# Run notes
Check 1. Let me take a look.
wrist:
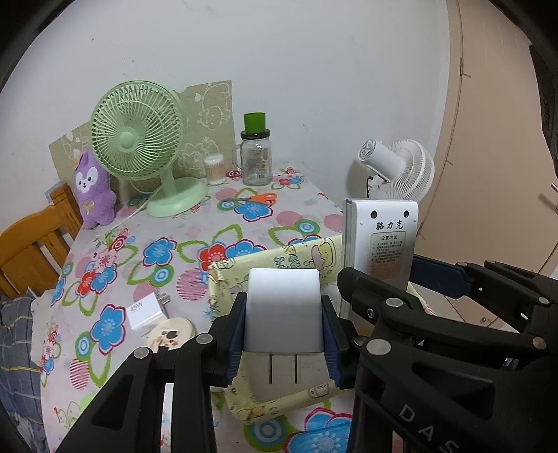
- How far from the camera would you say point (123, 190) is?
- 51.1 centimeters from the camera.
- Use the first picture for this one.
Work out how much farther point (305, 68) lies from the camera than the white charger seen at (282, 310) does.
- By about 39.0 centimeters.
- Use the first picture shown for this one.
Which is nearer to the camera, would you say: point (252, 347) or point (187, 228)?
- Point (252, 347), it seems.
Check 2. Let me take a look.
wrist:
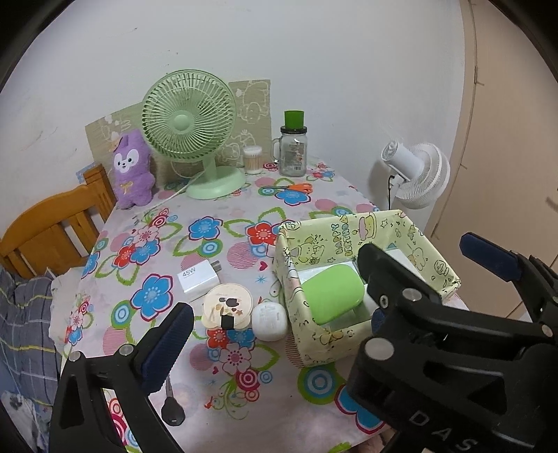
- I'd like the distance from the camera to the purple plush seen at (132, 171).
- The depth is 45.5 centimeters.
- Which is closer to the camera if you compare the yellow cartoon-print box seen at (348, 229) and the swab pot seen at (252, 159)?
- That would be the yellow cartoon-print box.
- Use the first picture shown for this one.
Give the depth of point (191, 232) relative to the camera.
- Maybe 40.9 centimeters.
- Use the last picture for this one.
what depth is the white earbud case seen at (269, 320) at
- That's 25.4 centimeters.
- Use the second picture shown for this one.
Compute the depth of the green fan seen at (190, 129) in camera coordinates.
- It's roughly 35.4 centimeters from the lens.
